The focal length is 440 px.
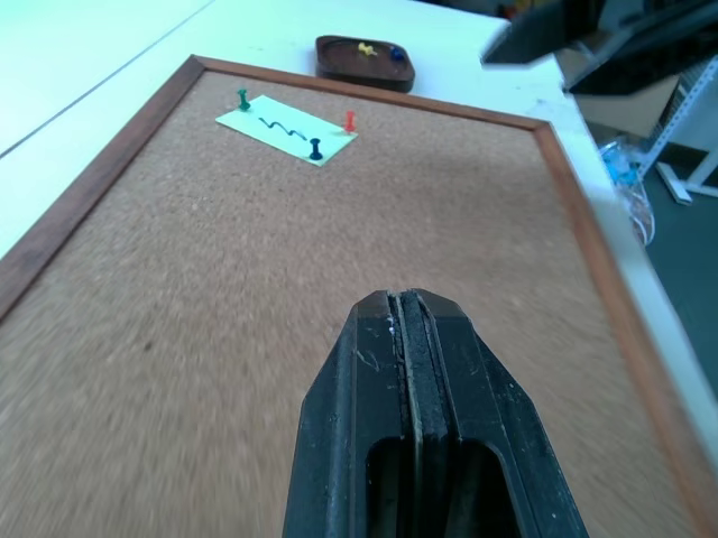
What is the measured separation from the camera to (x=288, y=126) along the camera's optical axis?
0.304m

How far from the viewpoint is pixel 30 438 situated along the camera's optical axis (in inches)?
5.60

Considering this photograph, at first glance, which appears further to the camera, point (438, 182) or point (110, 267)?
point (438, 182)

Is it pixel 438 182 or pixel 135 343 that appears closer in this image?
pixel 135 343

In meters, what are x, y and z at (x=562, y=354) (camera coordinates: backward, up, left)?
(-0.202, -0.039, -0.093)

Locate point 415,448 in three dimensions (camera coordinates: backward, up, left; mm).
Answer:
(-59, -24, -8)

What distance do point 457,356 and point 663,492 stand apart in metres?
0.152

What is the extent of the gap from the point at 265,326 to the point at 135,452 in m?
0.066

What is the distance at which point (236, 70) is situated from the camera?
1.137 ft

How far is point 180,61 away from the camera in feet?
1.223

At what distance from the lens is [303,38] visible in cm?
45.0

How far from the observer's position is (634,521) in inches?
6.01

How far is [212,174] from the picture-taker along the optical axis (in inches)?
10.06

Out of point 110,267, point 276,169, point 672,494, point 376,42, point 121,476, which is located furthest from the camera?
point 376,42

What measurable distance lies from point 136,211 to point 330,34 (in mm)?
338

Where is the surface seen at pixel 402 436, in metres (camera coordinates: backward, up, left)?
(-0.059, -0.022, -0.006)

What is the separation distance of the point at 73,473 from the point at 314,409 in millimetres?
118

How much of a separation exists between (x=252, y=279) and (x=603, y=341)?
6.65 inches

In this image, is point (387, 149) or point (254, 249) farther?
point (387, 149)

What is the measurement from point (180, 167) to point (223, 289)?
9.9 centimetres

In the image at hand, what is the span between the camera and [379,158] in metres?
0.294

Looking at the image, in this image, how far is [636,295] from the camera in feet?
0.834

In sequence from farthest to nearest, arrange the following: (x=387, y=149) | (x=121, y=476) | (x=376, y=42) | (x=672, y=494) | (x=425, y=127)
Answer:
(x=376, y=42) > (x=425, y=127) > (x=387, y=149) > (x=672, y=494) > (x=121, y=476)
